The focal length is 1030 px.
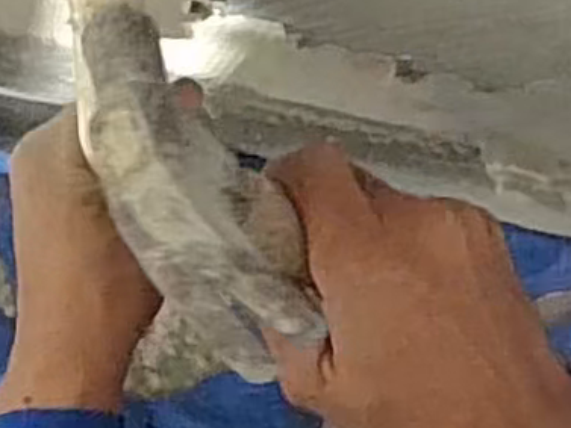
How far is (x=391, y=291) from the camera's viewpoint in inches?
12.82

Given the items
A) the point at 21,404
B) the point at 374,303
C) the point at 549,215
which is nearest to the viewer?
the point at 374,303

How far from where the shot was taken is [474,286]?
0.35m

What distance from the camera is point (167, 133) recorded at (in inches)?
11.72

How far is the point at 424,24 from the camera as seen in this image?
1.435 ft

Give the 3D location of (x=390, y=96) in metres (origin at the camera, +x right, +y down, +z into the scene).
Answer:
(0.054, -0.062, 0.542)

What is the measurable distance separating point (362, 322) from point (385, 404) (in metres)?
0.03

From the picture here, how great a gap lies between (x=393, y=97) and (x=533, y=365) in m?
0.21

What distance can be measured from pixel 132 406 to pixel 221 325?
0.46 metres

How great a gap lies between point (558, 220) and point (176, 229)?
531 mm

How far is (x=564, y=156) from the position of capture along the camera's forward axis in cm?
58.2

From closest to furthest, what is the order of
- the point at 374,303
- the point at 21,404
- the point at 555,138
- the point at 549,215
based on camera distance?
the point at 374,303 → the point at 21,404 → the point at 555,138 → the point at 549,215

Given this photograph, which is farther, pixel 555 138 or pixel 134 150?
pixel 555 138

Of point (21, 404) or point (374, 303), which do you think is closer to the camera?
point (374, 303)

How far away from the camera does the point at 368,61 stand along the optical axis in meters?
0.50

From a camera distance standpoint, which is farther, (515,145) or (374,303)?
(515,145)

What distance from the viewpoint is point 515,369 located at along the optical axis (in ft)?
1.16

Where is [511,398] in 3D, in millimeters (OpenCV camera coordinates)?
(75, 61, 352)

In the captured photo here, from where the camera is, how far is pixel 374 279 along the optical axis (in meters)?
0.32

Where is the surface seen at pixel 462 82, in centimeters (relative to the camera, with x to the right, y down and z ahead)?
(8.5, -6.4, 50.5)

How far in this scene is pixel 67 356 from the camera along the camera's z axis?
40.2 centimetres

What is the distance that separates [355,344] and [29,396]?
0.14 meters

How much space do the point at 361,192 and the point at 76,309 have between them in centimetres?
13.1
